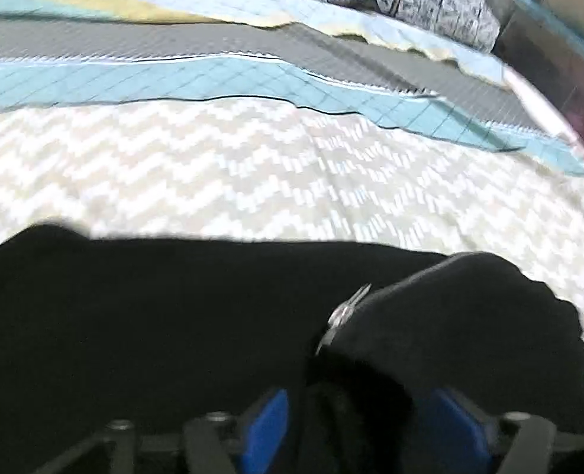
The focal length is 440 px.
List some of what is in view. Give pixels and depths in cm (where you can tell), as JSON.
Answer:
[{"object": "metal clasp", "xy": [347, 315]}, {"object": "zigzag-patterned cover", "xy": [177, 171], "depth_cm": 28.4}]

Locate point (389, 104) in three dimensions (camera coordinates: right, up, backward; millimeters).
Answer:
(96, 140, -440)

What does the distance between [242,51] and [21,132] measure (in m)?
0.230

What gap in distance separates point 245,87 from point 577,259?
0.342 m

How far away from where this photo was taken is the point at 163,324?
0.176 metres

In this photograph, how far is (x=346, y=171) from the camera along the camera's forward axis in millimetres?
321

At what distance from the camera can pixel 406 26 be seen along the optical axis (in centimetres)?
66.2

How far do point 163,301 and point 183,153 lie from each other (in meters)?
0.142

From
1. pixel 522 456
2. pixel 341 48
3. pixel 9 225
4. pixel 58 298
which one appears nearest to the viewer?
pixel 522 456

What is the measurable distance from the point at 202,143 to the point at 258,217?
0.081m

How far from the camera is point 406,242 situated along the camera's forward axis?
0.288 meters

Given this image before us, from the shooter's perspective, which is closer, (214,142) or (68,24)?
(214,142)

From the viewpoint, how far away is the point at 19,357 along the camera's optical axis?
0.152 meters

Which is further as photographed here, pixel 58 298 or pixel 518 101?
pixel 518 101

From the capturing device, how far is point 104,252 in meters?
0.196

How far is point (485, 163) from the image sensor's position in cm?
41.9

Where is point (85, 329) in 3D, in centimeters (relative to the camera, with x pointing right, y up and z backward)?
(-8.7, -3.5, -16.6)

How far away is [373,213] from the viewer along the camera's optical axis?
11.78 inches
